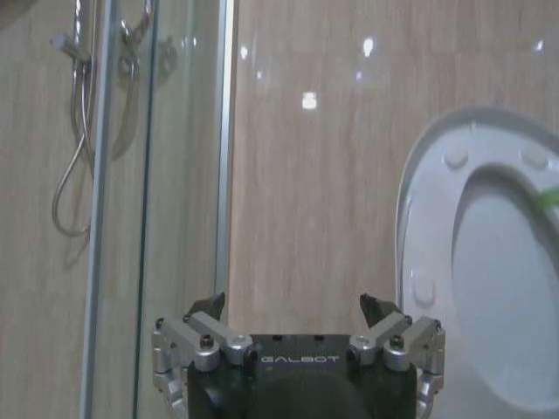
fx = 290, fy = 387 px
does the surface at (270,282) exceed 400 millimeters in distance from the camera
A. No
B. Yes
B
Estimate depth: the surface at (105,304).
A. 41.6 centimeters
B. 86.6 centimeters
A
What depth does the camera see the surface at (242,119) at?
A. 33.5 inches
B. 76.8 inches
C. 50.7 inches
A
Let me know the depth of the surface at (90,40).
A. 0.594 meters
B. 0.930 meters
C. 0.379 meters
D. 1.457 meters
B
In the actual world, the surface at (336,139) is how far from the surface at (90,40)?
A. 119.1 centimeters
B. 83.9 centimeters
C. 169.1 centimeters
B
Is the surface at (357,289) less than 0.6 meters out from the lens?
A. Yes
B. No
B
